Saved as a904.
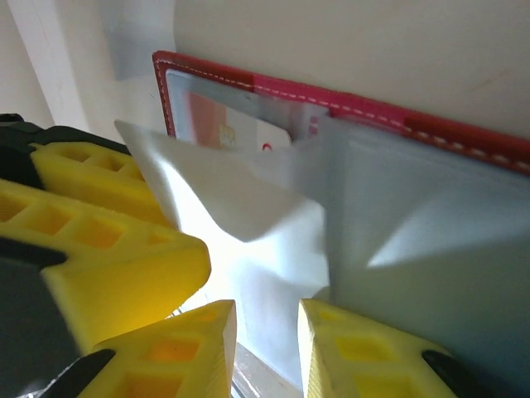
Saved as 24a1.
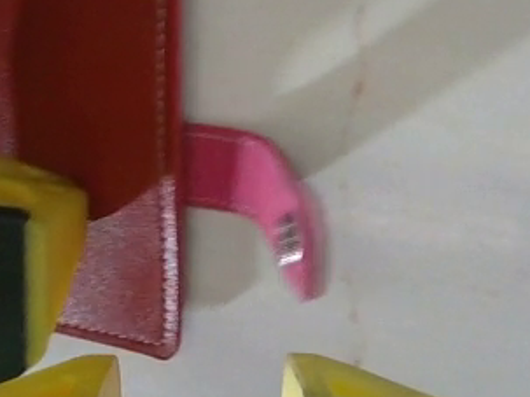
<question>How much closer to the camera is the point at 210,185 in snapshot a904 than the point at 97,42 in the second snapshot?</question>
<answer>3.9 centimetres</answer>
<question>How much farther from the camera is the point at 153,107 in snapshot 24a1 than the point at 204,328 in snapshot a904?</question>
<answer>8.2 centimetres</answer>
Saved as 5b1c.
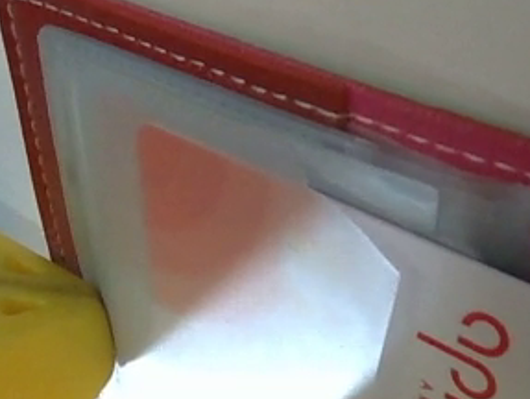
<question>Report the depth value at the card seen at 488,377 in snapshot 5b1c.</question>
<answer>roughly 6.9 centimetres</answer>
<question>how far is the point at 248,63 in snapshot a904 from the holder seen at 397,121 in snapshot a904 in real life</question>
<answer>roughly 4.7 centimetres</answer>
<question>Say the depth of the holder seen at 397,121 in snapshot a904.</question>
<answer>roughly 5.9 centimetres</answer>
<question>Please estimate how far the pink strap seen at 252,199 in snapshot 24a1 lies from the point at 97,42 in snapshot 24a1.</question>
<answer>roughly 5.1 centimetres</answer>
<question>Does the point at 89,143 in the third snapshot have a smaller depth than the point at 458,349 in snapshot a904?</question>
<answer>no</answer>
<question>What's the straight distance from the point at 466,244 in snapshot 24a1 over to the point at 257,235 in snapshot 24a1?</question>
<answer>roughly 4.7 centimetres</answer>
